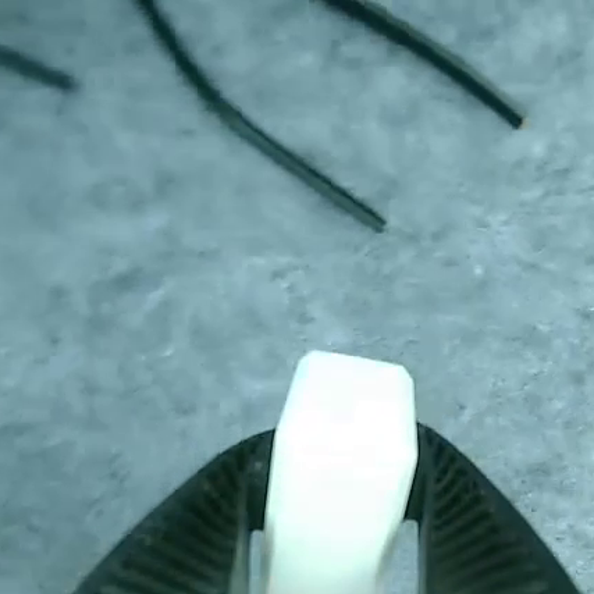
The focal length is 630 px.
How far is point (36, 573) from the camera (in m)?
0.230
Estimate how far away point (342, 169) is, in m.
0.173
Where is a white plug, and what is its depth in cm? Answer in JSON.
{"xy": [345, 441], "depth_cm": 9.6}
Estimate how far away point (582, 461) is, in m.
0.210
